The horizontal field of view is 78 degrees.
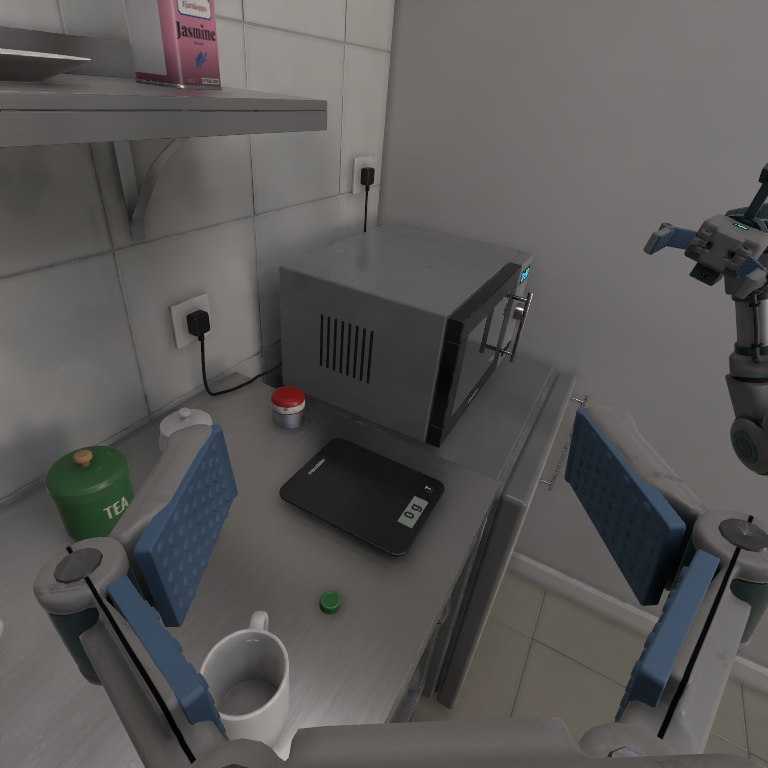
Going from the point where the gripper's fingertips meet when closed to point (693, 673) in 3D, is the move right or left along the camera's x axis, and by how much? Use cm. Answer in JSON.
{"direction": "right", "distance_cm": 3.9}

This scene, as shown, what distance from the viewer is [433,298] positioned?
842 mm

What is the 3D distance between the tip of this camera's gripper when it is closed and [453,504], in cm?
65.3

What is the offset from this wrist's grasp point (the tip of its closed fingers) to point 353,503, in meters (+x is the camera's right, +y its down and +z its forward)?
(-0.051, 0.162, 0.579)

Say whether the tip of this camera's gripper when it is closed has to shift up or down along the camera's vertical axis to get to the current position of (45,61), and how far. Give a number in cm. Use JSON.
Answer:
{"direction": "up", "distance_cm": 27.5}

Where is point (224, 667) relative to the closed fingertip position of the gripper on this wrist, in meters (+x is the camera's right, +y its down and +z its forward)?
(-0.164, 0.264, 0.336)

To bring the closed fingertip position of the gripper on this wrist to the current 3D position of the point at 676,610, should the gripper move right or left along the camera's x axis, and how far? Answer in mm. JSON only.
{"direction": "right", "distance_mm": 42}

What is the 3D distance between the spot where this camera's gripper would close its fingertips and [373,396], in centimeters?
81.0

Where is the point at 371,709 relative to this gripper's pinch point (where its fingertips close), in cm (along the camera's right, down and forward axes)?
(-1.8, 32.6, 36.5)

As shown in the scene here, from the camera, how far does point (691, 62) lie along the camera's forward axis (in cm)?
90.3

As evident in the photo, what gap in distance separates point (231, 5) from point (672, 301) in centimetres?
105.4

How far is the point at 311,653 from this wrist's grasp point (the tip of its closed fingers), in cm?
50.8

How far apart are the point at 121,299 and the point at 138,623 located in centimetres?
77.1

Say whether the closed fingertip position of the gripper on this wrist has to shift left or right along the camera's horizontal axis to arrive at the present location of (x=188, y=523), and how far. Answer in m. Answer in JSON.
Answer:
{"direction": "left", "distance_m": 0.049}

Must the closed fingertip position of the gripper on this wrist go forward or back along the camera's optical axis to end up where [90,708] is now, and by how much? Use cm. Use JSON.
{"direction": "forward", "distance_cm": 34.3}

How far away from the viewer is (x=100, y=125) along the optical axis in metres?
0.376

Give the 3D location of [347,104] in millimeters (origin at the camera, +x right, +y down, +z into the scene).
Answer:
(-83, -632, 1067)

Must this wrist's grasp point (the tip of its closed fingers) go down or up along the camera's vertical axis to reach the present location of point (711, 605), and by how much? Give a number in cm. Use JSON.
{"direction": "down", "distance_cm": 1.7}

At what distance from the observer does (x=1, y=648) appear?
0.517m

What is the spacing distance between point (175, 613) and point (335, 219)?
1.173m
